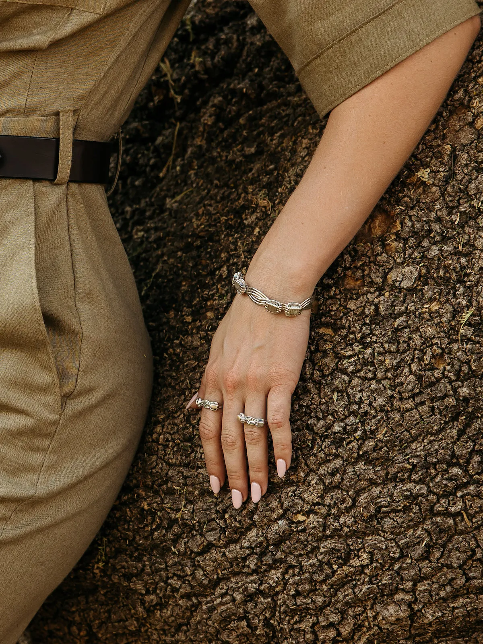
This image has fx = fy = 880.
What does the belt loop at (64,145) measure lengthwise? 5.6 centimetres
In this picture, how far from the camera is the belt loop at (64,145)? 67.2 centimetres
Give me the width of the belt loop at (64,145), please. 1.0 centimetres
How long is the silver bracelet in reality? 6.3 centimetres
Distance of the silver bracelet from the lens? 67.0 centimetres
